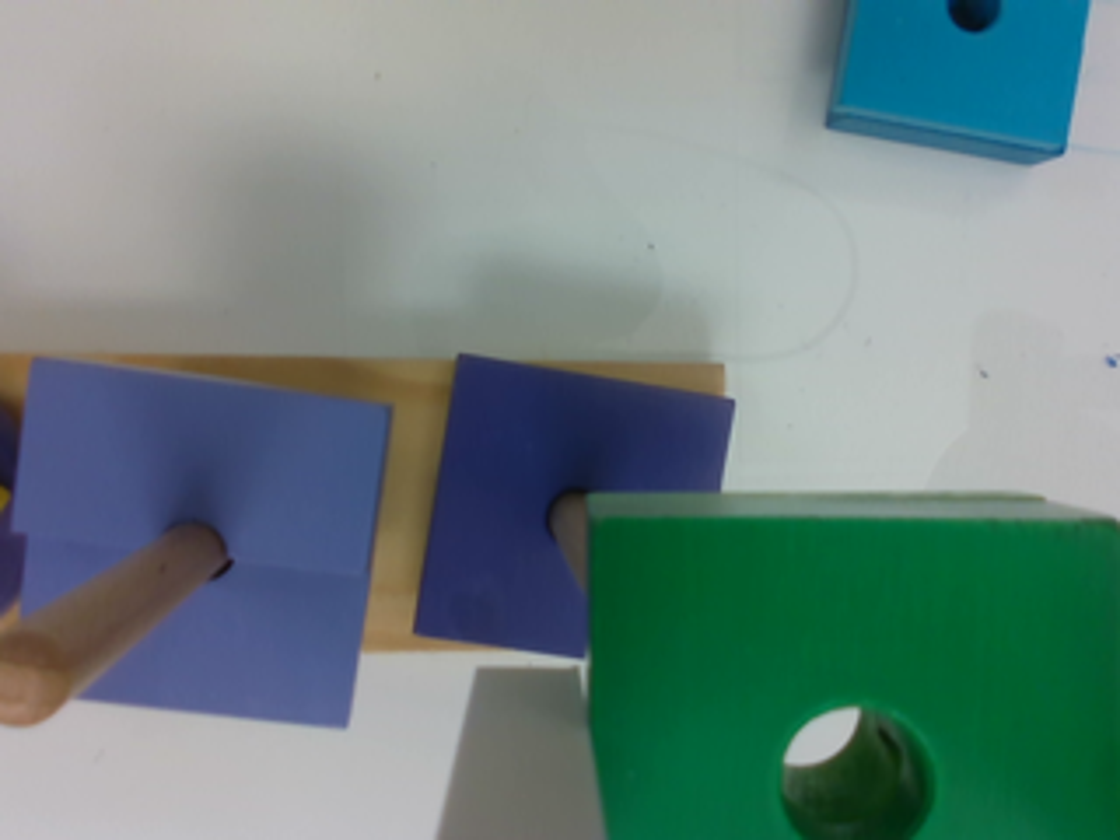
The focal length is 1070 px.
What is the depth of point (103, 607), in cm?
16.6
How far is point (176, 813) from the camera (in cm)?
32.5
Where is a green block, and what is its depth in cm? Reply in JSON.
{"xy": [911, 631], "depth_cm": 10.8}
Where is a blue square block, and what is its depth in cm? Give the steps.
Pixel: (957, 71)
Edges: (841, 47), (1076, 86)
Size in the image = sqrt((1076 - 841)^2 + (86 - 47)^2) = 238 px
True size: about 6.9 cm
Depth = focal length * true size / size in the image = 1070 * 6.9 / 238 = 31.0 cm
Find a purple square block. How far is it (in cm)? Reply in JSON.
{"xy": [498, 498], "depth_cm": 29.1}
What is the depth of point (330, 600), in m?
0.242
